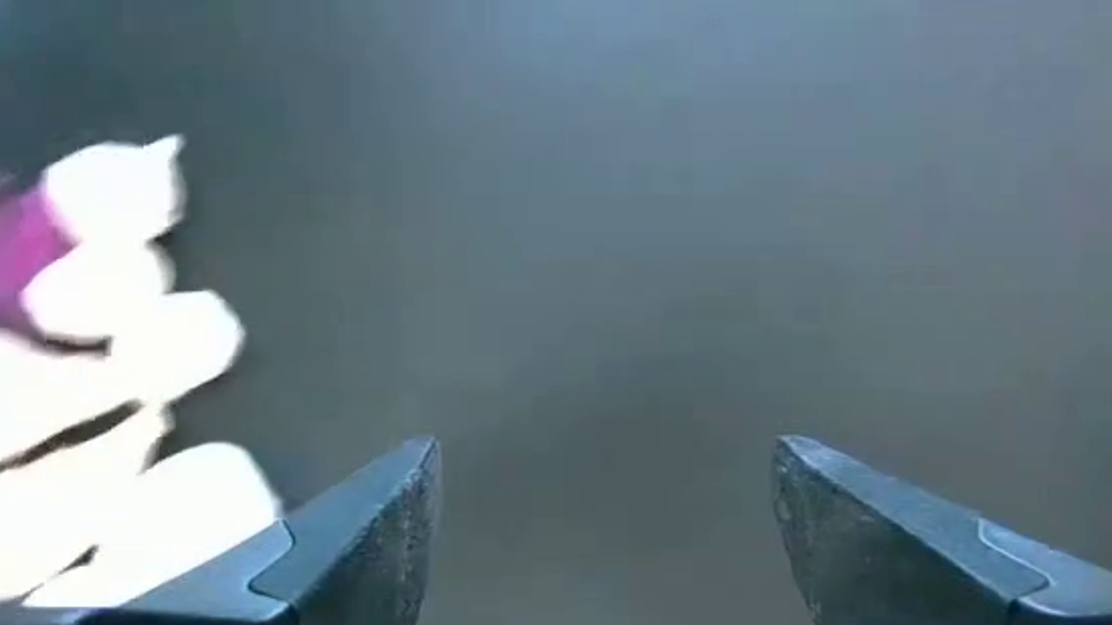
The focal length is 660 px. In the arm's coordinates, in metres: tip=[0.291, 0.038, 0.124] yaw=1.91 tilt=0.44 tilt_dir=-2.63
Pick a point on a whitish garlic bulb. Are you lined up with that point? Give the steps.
Whitish garlic bulb: at (112, 189)
Spot straight below the gripper: (621, 441)
Gap right in the picture ≈ -0.184 m
Gap up in the picture ≈ 0.091 m
Picture right, in the arm's axes = (cos(yaw), sin(yaw)) = (cos(1.91), sin(1.91)) = (-0.333, 0.943)
Picture up, in the arm's axes = (-sin(yaw), cos(yaw)) = (-0.943, -0.333)
Move = gap right * picture right + gap up * picture up = -0.184 * (-0.333, 0.943) + 0.091 * (-0.943, -0.333) = (-0.025, -0.204) m
Goal = tip + move = (0.291, 0.038) + (-0.025, -0.204) = (0.266, -0.166) m
Length of the move = sqrt((-0.025)^2 + (-0.204)^2) = 0.206 m
Lined up (within 0.02 m)? 0.206 >= 0.02, so no
